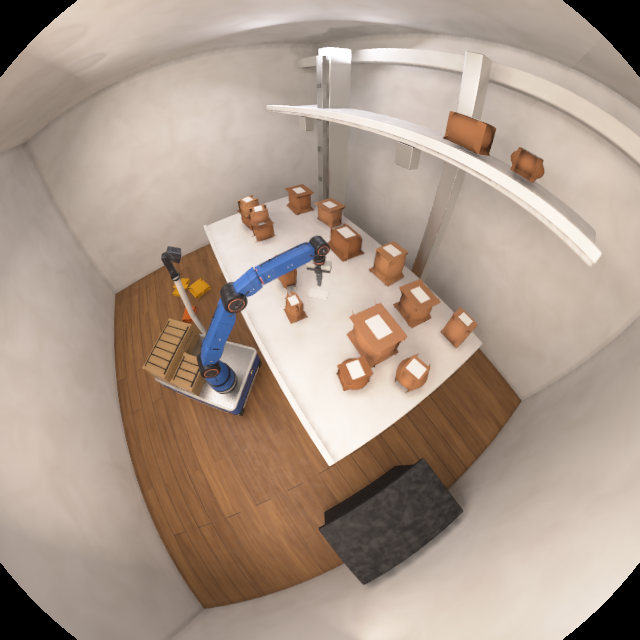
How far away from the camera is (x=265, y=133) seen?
2331 mm

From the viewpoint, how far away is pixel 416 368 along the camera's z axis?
1.153 meters

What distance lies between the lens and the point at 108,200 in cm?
178.3

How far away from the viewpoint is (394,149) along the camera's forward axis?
73.69 inches

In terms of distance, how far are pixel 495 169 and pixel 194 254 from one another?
11.165 feet

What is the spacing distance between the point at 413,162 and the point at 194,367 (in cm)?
190.0

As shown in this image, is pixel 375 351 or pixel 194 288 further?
pixel 194 288

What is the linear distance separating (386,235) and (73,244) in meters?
3.852

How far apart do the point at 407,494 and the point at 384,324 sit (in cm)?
95.6

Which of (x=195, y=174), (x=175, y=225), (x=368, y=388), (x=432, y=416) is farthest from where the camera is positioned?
(x=175, y=225)

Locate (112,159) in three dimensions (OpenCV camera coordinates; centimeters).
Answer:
(-223.6, -173.0, 149.5)

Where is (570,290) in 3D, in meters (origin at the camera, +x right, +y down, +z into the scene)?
(1.756, -0.207, 1.032)

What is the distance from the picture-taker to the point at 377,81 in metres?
1.458

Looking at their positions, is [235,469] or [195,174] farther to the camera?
[195,174]

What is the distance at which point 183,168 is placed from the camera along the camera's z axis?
212.5cm

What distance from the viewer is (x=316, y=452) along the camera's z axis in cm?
164.8

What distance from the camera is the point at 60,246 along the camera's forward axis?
1419 mm

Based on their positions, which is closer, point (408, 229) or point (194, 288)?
point (408, 229)

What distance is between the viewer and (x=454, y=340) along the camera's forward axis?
4.329ft

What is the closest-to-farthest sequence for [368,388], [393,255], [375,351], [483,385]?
[375,351], [368,388], [393,255], [483,385]

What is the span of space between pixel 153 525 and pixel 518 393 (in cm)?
358.6

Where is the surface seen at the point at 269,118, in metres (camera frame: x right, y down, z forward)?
(-0.617, -2.461, 2.190)

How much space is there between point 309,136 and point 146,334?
3253 millimetres
